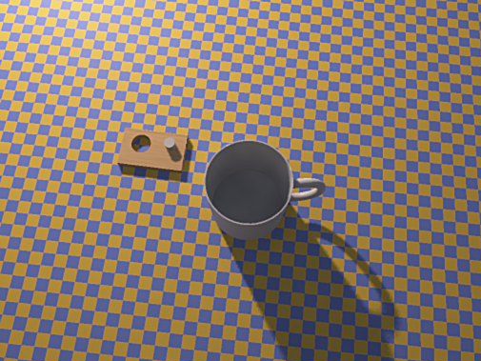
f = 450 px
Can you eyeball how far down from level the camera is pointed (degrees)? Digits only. 72
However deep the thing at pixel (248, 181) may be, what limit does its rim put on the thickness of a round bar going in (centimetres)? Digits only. 9.1
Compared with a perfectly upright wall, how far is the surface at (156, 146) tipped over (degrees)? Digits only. 90
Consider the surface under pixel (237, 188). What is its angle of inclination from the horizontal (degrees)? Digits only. 0
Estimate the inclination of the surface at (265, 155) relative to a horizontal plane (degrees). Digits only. 89
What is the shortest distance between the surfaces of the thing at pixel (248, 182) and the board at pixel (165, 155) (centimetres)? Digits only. 4.7
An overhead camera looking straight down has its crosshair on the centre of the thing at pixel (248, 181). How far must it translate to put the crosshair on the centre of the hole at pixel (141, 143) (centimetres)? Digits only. 15.7
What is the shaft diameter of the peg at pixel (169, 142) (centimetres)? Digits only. 1.4
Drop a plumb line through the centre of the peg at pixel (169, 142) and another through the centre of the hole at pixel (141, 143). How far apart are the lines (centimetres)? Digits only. 3.8
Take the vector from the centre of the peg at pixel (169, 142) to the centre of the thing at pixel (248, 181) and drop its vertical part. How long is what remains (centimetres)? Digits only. 12.4
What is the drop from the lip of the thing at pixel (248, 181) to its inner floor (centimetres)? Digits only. 9.2
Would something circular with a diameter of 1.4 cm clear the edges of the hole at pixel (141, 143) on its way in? yes
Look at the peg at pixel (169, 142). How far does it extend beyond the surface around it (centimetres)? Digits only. 1.1
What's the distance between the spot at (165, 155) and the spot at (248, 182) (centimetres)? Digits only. 11.1
